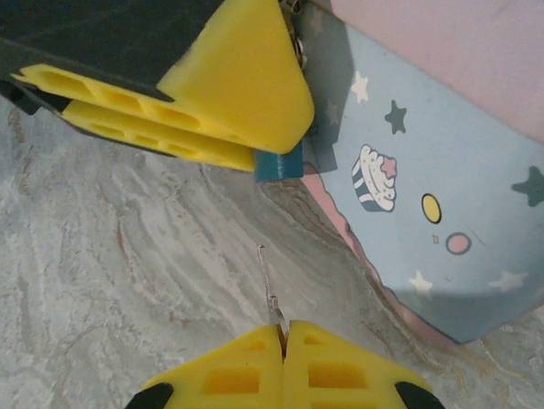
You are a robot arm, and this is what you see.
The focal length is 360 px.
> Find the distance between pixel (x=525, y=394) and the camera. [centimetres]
Roughly 12.1 cm.
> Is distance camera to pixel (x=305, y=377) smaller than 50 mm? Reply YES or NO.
NO.
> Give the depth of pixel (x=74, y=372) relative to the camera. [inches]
Roughly 6.3 in.
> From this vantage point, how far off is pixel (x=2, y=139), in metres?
Roughly 0.266 m.
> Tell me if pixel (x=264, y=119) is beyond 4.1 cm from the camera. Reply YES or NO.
YES.
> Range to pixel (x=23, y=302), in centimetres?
Roughly 18.6 cm.
